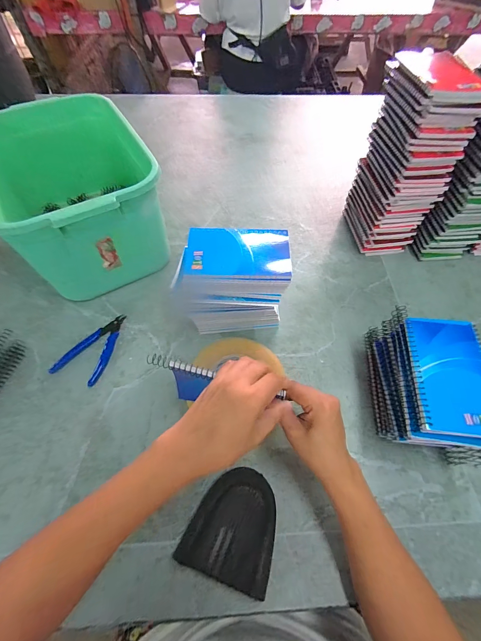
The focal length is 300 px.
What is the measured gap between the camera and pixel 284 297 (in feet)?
1.75

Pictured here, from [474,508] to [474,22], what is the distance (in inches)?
98.54

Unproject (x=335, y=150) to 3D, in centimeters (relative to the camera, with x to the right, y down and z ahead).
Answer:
(25.8, -45.9, 77.4)

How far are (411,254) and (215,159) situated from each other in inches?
21.12

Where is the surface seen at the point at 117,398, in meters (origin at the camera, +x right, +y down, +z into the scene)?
(-0.176, 0.111, 0.458)

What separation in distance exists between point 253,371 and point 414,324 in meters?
0.22

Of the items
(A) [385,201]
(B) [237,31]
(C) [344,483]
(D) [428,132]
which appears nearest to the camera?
(C) [344,483]

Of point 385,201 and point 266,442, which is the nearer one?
point 266,442

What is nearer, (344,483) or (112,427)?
(344,483)

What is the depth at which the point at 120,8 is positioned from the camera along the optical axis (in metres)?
1.50

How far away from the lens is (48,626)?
0.829ft

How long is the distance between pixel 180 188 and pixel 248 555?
677 mm

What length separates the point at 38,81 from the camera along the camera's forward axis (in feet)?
6.23

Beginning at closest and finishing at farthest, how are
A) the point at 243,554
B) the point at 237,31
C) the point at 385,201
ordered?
the point at 243,554 → the point at 385,201 → the point at 237,31

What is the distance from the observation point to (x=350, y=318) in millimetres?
506

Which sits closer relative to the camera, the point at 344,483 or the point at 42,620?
the point at 42,620

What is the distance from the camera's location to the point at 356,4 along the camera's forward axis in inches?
68.57

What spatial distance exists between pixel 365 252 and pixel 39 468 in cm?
62.5

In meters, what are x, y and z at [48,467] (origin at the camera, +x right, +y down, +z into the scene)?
(-0.246, 0.189, 0.419)

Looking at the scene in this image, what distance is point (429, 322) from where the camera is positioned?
14.20 inches

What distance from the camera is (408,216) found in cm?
51.8

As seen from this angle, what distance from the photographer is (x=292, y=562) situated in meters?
0.35

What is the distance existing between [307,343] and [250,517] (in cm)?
24.9
